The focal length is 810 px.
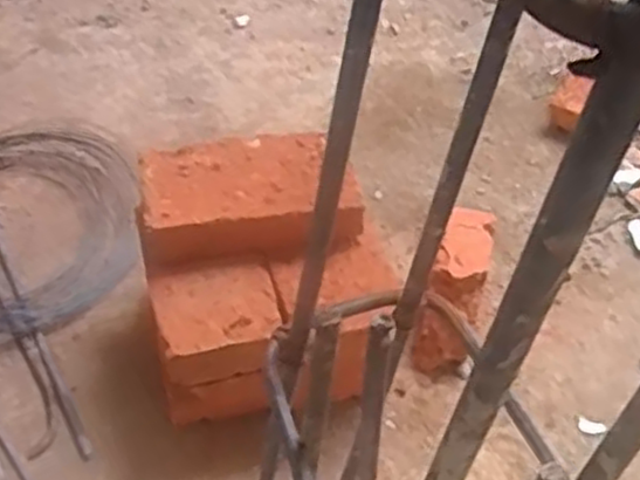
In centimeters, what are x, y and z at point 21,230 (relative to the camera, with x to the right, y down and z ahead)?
(-34.9, -1.2, 92.5)

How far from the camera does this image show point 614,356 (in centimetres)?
85.0

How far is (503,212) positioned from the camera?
3.237 feet

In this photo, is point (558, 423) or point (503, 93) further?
point (503, 93)

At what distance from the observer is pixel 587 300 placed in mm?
901

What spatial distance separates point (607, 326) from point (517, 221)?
0.16m

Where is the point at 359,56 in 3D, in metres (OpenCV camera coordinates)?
(0.012, -0.057, 0.250)

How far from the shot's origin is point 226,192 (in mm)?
705

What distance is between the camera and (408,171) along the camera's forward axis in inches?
39.27

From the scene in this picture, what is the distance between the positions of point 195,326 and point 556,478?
1.541 ft

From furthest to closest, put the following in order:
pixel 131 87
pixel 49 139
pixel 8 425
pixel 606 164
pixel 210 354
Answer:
pixel 131 87 → pixel 49 139 → pixel 8 425 → pixel 210 354 → pixel 606 164

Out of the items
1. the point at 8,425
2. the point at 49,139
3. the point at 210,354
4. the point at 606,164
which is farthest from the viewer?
the point at 49,139

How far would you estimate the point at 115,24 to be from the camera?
120.2 centimetres

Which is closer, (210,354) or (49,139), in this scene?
(210,354)

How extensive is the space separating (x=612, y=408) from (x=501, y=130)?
0.42 metres

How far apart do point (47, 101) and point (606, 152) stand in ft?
3.46

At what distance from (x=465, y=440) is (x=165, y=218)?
20.98 inches

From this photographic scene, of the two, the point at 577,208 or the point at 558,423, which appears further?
the point at 558,423

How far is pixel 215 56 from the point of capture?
115.1 centimetres

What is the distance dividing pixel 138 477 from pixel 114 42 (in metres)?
0.68

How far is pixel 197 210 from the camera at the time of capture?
27.31 inches

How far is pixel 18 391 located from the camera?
31.13 inches

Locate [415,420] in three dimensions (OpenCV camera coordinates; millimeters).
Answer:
(90, 172, 795)
